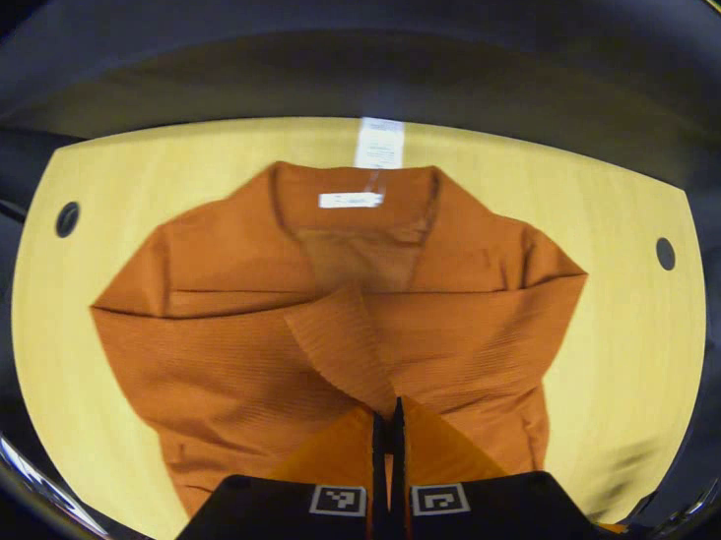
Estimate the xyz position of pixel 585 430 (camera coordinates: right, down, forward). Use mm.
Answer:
(246, 207, 240)

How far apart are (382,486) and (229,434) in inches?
8.60

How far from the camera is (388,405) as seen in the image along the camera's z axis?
138 millimetres

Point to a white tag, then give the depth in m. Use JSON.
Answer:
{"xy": [379, 144], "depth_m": 0.291}

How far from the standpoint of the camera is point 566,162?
0.291 meters

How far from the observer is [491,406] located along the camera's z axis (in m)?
0.232

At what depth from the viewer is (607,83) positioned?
129 millimetres

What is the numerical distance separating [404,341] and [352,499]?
0.638 feet

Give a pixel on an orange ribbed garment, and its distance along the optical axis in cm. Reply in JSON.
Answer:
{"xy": [227, 373], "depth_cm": 24.2}

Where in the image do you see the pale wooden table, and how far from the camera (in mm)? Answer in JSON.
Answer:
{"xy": [630, 343], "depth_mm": 262}

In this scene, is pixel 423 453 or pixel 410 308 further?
pixel 410 308

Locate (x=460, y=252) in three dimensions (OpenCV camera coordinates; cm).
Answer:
(8.7, -1.8, 26.5)

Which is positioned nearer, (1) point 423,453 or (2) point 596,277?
(1) point 423,453

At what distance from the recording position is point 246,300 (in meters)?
0.261

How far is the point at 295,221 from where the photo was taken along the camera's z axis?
0.907 feet

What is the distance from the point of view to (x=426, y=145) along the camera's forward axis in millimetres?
289

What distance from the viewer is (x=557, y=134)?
0.831 ft

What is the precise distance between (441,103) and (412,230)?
0.137m

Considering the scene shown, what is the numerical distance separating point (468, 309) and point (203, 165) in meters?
0.314
